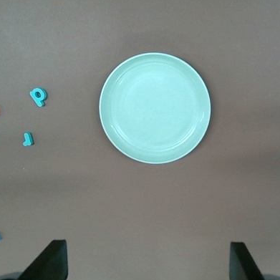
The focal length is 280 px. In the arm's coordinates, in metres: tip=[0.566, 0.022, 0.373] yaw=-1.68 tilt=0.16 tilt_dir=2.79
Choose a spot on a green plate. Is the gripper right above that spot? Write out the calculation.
Green plate: pixel (154, 108)
Spot straight below the gripper: (168, 126)
Offset right in the image ≈ -0.027 m
Offset up in the image ≈ 0.034 m
Image right, in the arm's axes = (cos(yaw), sin(yaw)) = (cos(-1.68), sin(-1.68)) = (-0.109, -0.994)
Image up, in the arm's axes = (-sin(yaw), cos(yaw)) = (0.994, -0.109)
Move = offset right · image right + offset up · image up = -0.027 · (-0.109, -0.994) + 0.034 · (0.994, -0.109) = (0.037, 0.023) m
New position = tip + move = (0.566, 0.022) + (0.037, 0.023) = (0.603, 0.045) m
Length of the move = √(0.037² + 0.023²) = 0.044 m
Lined up (within 0.02 m)? 0.044 ≥ 0.02, so no
